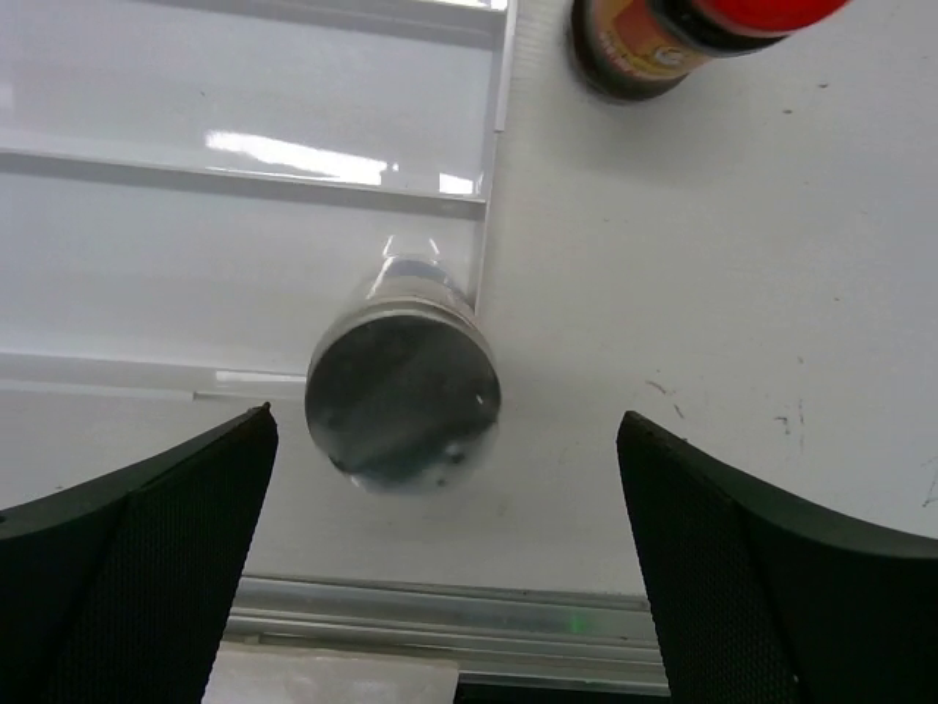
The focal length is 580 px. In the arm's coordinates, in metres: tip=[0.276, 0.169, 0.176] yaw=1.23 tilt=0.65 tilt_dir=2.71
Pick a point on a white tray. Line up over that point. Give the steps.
White tray: pixel (216, 162)
Spot straight below the gripper: (443, 408)
Gap right in the image ≈ -0.107 m
Gap up in the image ≈ 0.078 m
Image right, in the arm's axes = (cos(yaw), sin(yaw)) = (cos(1.23), sin(1.23)) = (0.334, 0.942)
Image up, in the arm's axes = (-sin(yaw), cos(yaw)) = (-0.942, 0.334)
Move = gap right × image right + gap up × image up = -0.107 × (0.334, 0.942) + 0.078 × (-0.942, 0.334) = (-0.109, -0.075) m
New position = tip + move = (0.276, 0.169) + (-0.109, -0.075) = (0.167, 0.094) m
Distance to move = √((-0.109)² + (-0.075)²) = 0.132 m
Lined up before moving (within 0.02 m)? 0.132 ≥ 0.02, so no
